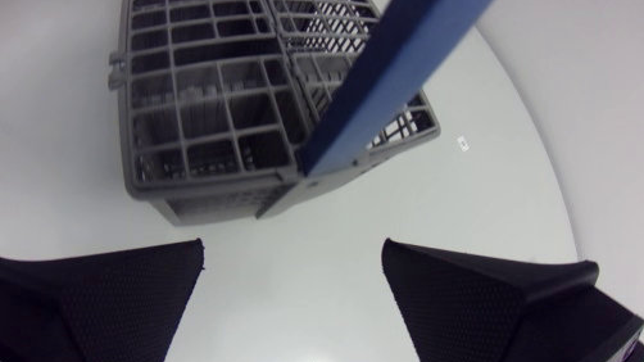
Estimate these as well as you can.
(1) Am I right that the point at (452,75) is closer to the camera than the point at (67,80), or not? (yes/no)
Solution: no
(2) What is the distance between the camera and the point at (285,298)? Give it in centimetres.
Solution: about 20.8 centimeters
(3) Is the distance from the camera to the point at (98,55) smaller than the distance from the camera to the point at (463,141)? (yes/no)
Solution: yes
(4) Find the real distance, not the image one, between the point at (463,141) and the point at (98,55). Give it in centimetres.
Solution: about 41.8 centimeters
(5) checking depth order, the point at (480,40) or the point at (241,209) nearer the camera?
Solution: the point at (241,209)
